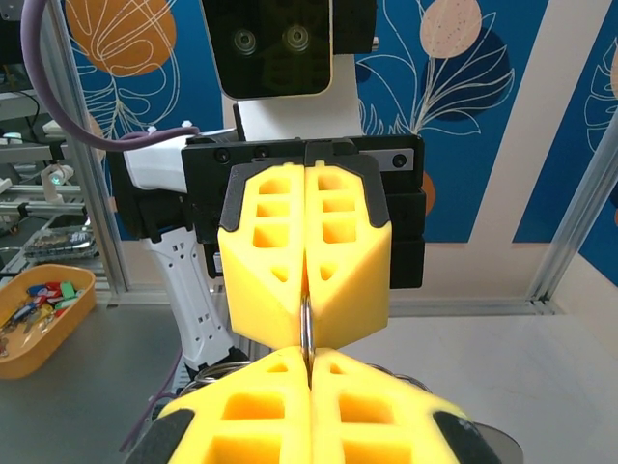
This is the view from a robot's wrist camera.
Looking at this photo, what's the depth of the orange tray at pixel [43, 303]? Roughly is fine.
Roughly 78 centimeters from the viewpoint.
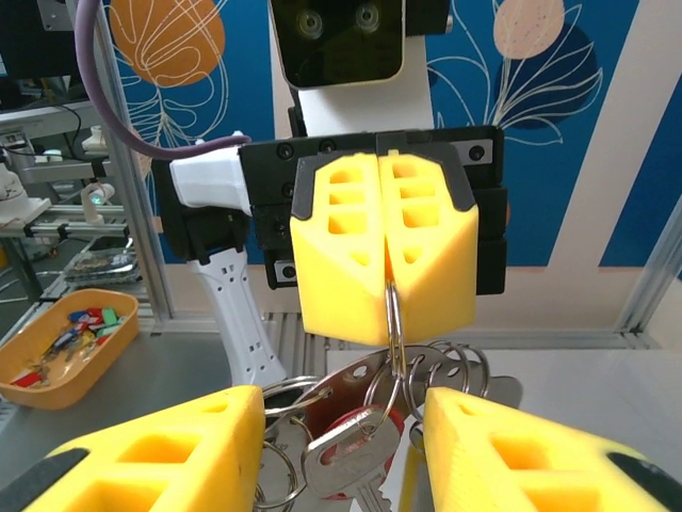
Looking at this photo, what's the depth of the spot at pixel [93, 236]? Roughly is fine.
Roughly 114 centimeters from the viewpoint.
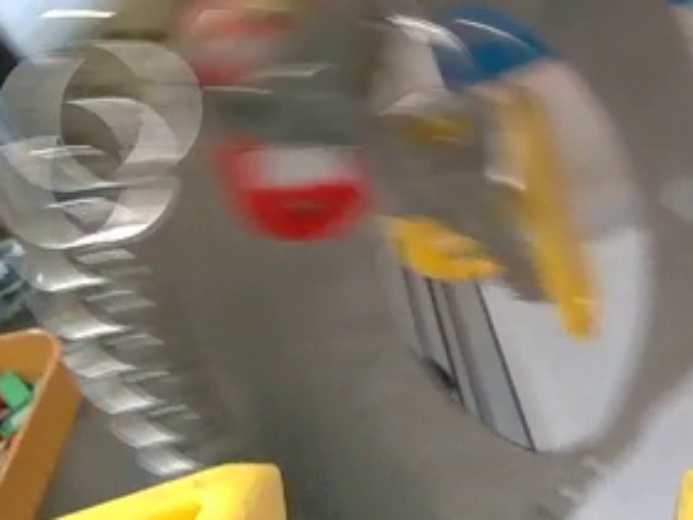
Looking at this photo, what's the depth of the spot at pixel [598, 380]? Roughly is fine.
Roughly 73 centimeters from the viewpoint.
